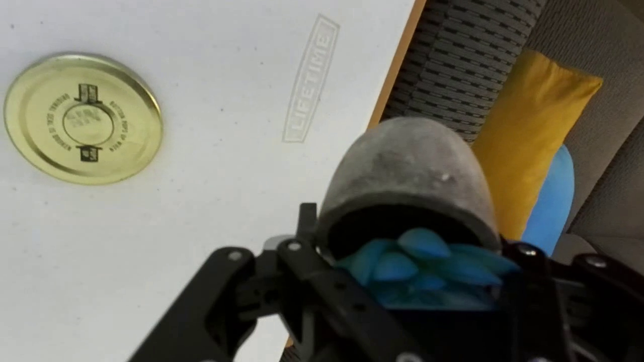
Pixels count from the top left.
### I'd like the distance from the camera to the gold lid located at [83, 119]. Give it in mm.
179 millimeters

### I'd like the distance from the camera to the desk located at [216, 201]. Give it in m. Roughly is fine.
0.23 meters

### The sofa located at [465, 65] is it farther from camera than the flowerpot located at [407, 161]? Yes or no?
yes

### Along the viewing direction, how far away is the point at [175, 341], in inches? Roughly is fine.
3 inches

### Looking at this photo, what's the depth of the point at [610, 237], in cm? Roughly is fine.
118 centimeters

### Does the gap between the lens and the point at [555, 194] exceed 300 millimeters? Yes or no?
yes

